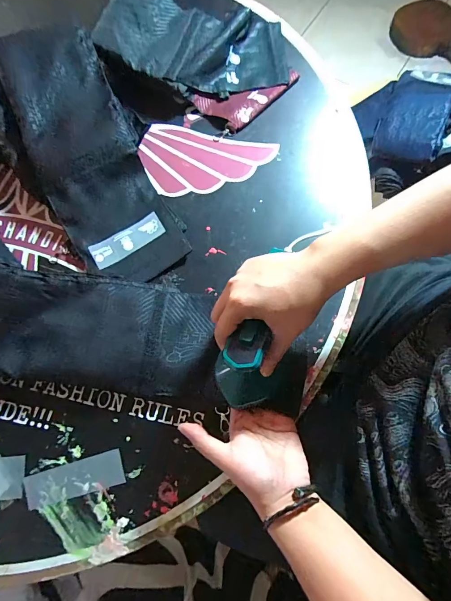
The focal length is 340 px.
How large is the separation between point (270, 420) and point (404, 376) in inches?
6.15

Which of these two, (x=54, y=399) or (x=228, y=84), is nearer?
(x=54, y=399)

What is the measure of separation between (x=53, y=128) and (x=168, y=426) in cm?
43.4

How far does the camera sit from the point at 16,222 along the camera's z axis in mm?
523

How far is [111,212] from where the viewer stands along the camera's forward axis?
49.2 cm

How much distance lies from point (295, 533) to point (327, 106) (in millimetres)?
564

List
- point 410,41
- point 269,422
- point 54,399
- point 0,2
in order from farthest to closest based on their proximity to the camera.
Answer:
1. point 410,41
2. point 0,2
3. point 54,399
4. point 269,422

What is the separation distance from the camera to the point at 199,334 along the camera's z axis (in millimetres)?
443

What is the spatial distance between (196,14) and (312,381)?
1.921 feet

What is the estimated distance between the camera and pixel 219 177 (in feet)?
1.657

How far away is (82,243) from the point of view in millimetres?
492

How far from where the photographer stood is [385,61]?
122.2 cm

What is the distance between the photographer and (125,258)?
48.2 cm

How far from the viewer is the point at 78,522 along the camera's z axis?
412 millimetres

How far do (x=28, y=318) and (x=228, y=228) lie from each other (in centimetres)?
28.3

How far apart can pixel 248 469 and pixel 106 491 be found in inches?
7.71

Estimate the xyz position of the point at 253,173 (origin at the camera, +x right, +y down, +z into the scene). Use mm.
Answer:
(43, -189, 497)

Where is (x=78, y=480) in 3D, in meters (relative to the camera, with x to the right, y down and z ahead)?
(-0.175, 0.216, 0.425)

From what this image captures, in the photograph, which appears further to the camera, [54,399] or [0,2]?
[0,2]

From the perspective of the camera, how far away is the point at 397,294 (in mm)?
422

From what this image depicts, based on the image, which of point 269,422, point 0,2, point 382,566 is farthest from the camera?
point 0,2

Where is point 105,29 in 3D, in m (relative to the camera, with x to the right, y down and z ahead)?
(-0.180, -0.412, 0.519)
